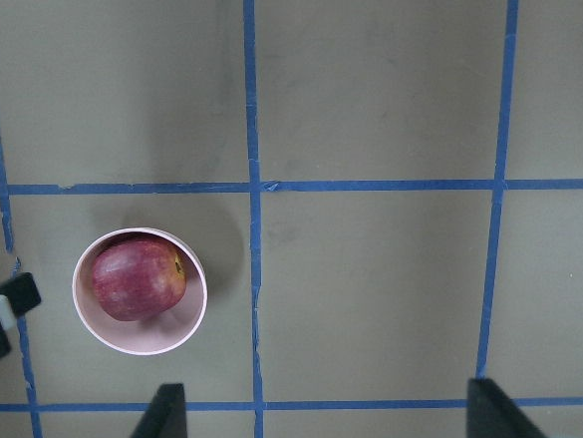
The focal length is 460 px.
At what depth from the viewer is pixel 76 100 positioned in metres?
0.425

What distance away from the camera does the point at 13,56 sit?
416 millimetres

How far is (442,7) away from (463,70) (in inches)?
2.28

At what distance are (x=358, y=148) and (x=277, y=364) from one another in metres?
0.237

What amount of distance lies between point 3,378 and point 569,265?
596 millimetres

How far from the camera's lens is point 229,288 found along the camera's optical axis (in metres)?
0.466

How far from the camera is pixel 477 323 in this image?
475 millimetres

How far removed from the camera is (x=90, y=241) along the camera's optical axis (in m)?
0.454

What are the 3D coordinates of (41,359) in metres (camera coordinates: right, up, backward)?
(-0.262, -0.147, -0.479)

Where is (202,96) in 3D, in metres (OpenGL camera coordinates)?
(-0.081, 0.113, -0.426)

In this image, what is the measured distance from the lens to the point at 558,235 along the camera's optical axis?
0.457 metres

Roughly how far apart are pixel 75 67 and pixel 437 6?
0.329 m

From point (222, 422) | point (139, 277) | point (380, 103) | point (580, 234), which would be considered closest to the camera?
point (139, 277)

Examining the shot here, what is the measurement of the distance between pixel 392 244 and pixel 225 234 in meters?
0.164

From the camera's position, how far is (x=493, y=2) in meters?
0.412

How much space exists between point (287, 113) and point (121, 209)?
0.185 meters

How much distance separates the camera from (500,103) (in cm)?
43.0

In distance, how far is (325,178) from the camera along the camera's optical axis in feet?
1.451

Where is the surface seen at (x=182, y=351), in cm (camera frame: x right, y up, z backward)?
(-11.3, -13.8, -48.0)

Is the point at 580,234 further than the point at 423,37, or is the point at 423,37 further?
the point at 580,234

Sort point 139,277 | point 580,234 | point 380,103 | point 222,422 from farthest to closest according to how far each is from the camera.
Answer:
1. point 222,422
2. point 580,234
3. point 380,103
4. point 139,277

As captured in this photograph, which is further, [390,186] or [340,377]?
[340,377]
